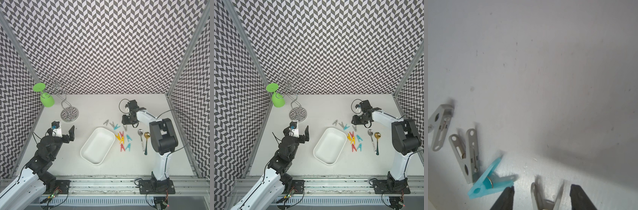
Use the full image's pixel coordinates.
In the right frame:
From the wrist camera, does the teal-blue plastic clothespin at 489,181 show up left or right of the gripper? Tell me briefly. Pretty sure it's left.
My hand camera: how far up or down to the grey plastic A-shaped clothespin at 545,206 from my aim? Tell me briefly. Jog 45 millimeters down.
From the fingertips, how far forward (along the gripper axis) is the teal-blue plastic clothespin at 489,181? Tell me briefly. Approximately 35 millimeters.
The grey plastic A-shaped clothespin at 545,206: how far in front of the fingers, along the direction the hand points? Tell me briefly. Approximately 16 millimeters.
Could you tell me how far to the left or right the grey plastic A-shaped clothespin at 545,206 is from the fingers? Tell me briefly. It comes to 10 millimeters to the right.
